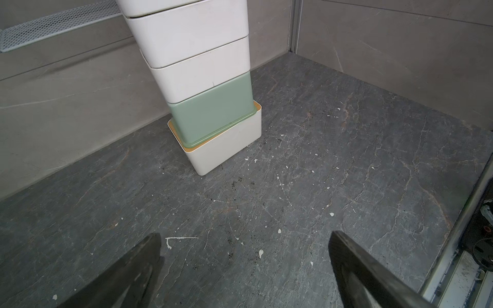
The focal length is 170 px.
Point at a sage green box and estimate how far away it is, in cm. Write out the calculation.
Location: (219, 107)
Edge pixels: (174, 127), (252, 96)
Span in pixels = √((252 − 174)² + (127 − 96)²) = 84 px
Real span ≈ 17.6 cm
Depth = focal length × real span ÷ span in pixels = 170 × 17.6 ÷ 84 = 35.6 cm
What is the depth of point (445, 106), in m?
0.52
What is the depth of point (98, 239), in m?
0.36
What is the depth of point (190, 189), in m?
0.42
